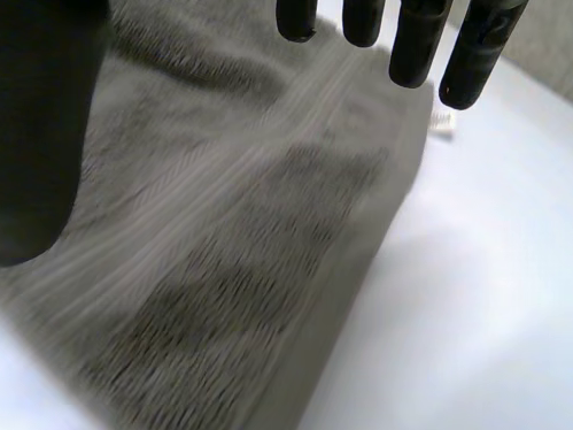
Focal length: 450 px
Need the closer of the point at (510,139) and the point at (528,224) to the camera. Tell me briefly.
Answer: It looks like the point at (528,224) is nearer.
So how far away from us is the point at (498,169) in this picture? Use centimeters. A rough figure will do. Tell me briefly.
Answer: 43 centimeters, roughly.
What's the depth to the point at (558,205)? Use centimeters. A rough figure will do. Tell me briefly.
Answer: It's about 42 centimeters away.
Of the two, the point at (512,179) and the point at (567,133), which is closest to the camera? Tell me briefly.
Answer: I'd say the point at (512,179).
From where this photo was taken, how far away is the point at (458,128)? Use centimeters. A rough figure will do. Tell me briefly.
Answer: 46 centimeters from the camera.
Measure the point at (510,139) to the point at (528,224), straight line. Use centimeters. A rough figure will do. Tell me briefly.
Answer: Estimated: 12 centimeters.
